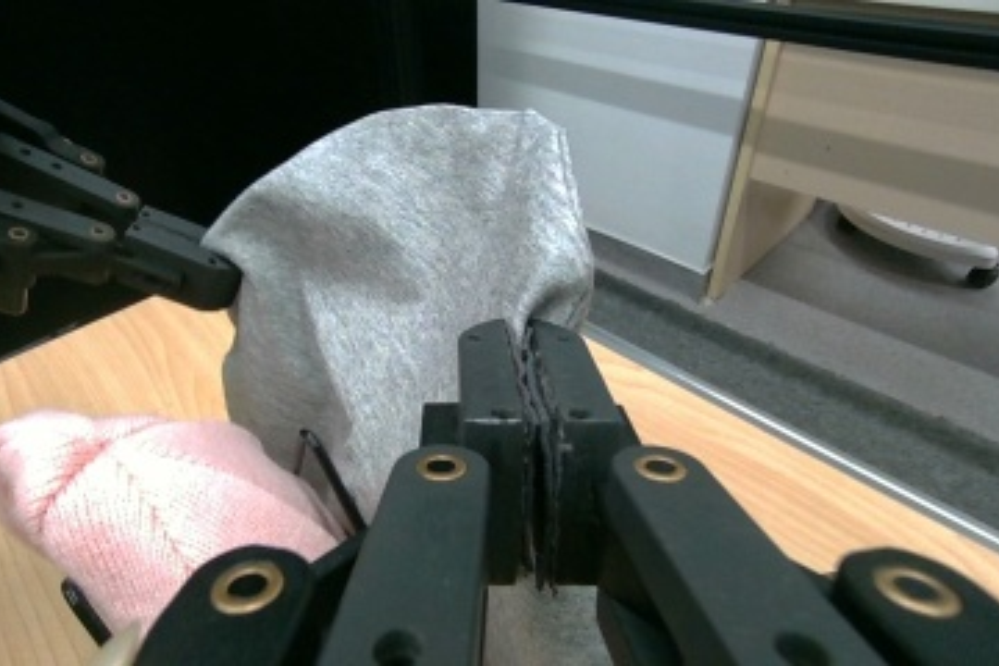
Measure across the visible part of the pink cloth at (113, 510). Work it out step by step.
Actual size ~ 5.8 cm
Endpoints: (34, 545), (260, 447)
Size in pixels = sqrt((260 - 34)**2 + (545 - 447)**2) = 246 px
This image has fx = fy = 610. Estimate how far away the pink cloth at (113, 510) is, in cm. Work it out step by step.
Depth = focal length * actual size / size in pixels = 610 * 5.8 / 246 = 14.4 cm
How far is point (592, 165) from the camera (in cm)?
150.3
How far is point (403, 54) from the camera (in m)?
1.359
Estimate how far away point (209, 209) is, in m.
1.432
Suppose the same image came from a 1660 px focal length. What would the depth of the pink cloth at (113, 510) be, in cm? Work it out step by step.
Depth = focal length * actual size / size in pixels = 1660 * 5.8 / 246 = 39.1 cm
